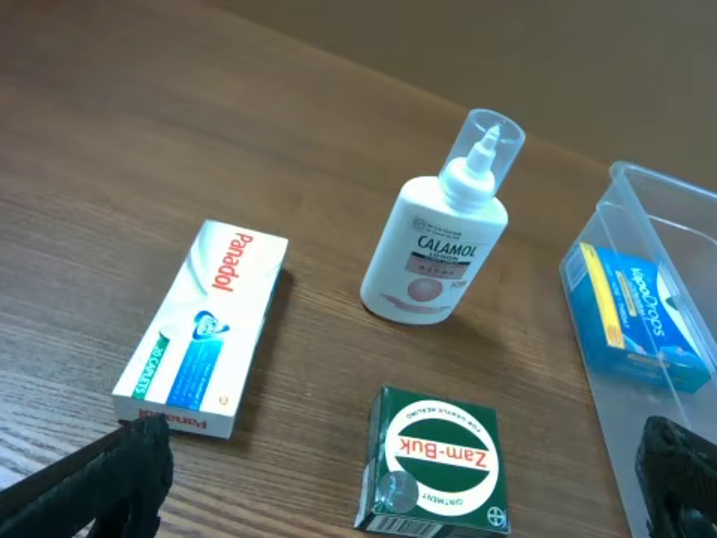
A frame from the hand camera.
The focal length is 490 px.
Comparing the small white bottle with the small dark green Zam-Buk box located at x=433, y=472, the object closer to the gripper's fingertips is the small dark green Zam-Buk box.
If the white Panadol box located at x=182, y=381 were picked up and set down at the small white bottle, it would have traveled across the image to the right.
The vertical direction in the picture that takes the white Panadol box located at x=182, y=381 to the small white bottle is up.
